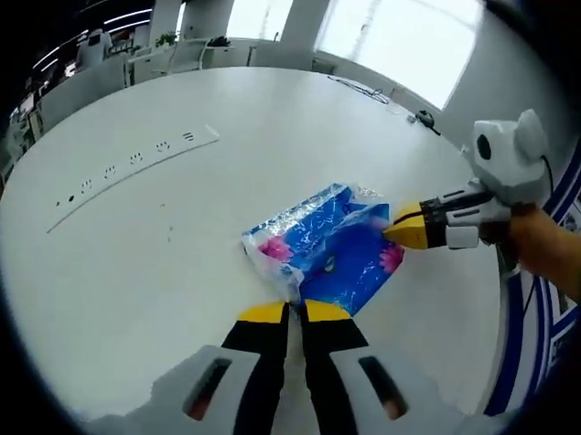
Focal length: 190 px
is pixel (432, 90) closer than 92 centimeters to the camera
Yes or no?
no
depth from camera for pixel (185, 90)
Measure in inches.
14.4 inches
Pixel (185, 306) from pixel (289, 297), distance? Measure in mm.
76 millimeters
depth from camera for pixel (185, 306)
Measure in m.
0.112 meters
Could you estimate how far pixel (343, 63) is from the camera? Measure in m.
1.681 meters
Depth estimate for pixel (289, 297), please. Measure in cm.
11.6 centimeters
